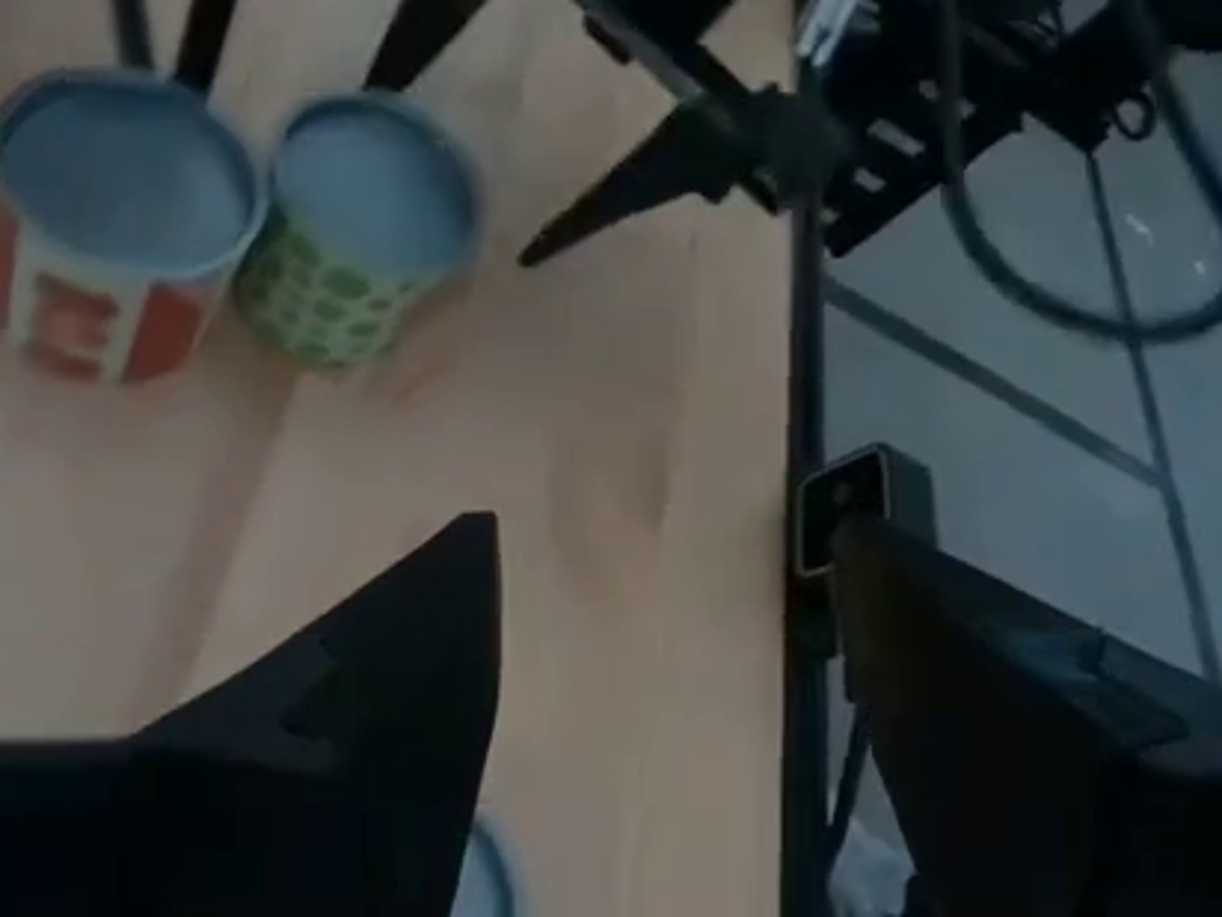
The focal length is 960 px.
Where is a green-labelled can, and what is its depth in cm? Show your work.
Location: (372, 235)
Endpoints: (251, 325), (440, 129)
Apparent size = sqrt((440 - 251)^2 + (325 - 129)^2) = 272 px
Real size ≈ 8.4 cm
Distance from the camera = focal length * real size / apparent size = 960 * 8.4 / 272 = 29.6 cm
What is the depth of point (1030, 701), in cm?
6.8
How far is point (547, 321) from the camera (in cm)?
36.3
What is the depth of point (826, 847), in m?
0.324
